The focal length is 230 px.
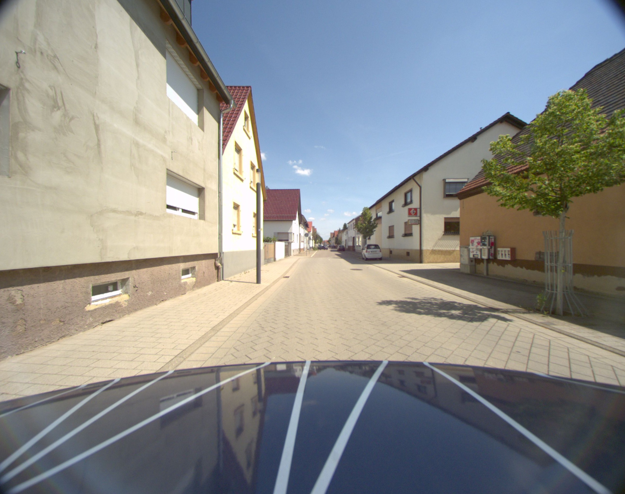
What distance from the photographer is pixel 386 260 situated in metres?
20.6

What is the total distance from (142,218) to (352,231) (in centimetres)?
5242

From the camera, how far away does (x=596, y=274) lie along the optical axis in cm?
655

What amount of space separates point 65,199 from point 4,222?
2.57 ft

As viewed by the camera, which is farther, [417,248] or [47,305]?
[417,248]

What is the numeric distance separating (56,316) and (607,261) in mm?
12281

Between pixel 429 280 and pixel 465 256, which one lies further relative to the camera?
pixel 465 256

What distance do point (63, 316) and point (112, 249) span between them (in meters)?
1.24

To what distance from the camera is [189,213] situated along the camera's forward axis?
7.10 m

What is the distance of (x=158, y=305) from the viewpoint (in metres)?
5.60

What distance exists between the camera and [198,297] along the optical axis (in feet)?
23.4

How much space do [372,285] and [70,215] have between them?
8.35 metres

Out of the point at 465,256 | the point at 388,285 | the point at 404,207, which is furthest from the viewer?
the point at 404,207

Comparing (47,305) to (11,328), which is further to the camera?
(47,305)

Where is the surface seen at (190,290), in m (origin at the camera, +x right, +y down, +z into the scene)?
(-3.79, 1.35, 7.00)

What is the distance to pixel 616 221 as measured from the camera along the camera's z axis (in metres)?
6.13

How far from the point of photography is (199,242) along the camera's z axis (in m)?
7.21

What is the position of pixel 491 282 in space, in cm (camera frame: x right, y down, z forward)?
(724, 143, 934)

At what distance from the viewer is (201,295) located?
23.7 feet

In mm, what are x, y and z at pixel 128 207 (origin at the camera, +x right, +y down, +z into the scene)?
(-3696, -786, 4527)

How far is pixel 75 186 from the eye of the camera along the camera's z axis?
3.52 m

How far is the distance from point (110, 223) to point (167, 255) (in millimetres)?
1707

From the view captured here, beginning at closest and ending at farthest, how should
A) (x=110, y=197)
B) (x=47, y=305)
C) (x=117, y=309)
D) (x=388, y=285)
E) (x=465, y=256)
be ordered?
1. (x=47, y=305)
2. (x=110, y=197)
3. (x=117, y=309)
4. (x=388, y=285)
5. (x=465, y=256)
